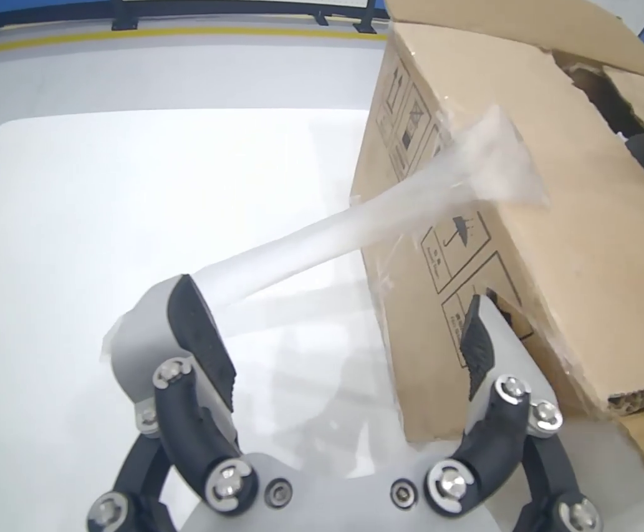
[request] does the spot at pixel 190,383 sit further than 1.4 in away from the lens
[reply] yes
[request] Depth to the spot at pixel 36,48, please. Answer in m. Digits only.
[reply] 1.553
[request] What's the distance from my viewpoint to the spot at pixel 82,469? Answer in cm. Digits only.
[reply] 18.0
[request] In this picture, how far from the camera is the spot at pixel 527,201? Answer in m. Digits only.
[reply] 0.118
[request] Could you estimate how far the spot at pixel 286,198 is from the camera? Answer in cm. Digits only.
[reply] 31.4
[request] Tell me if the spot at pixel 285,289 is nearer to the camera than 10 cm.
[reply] no
